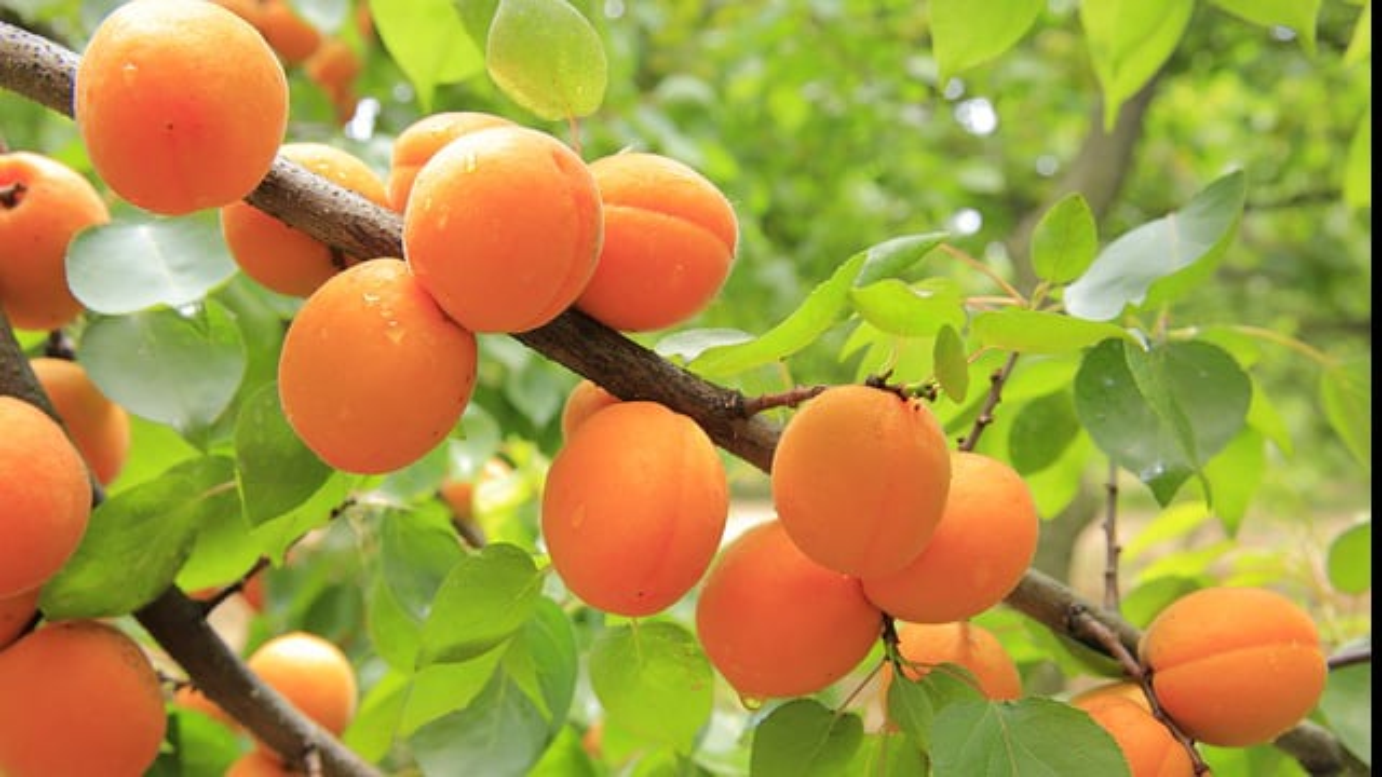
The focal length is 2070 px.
(1) Is the ripe apricot at <374, 370> more distant from the camera than 200mm?
1) No 2) Yes
Solution: 2) Yes
(2) If I'm looking through this camera, how far away is the large green leaf at <141, 540>?
1) 334mm 2) 836mm 3) 528mm
Solution: 3) 528mm
(3) how far away is the green leaf at <819, 307> from the camera in this shot
1) 438mm 2) 1206mm 3) 727mm 4) 2002mm
Solution: 1) 438mm
(4) Checking: how far is the green leaf at <819, 307> from the large green leaf at <141, 540>?
1) 601mm 2) 198mm 3) 345mm 4) 1047mm
Solution: 2) 198mm
(5) What depth does the camera see the spot at pixel <294, 270> at?
1) 147mm 2) 488mm 3) 268mm 4) 80mm
Solution: 2) 488mm
(6) Find the depth of the spot at pixel <1350, 560>.
1) 922mm 2) 643mm
Solution: 2) 643mm
(7) i need the depth for the spot at pixel <616, 361>
1) 824mm 2) 455mm
Solution: 2) 455mm
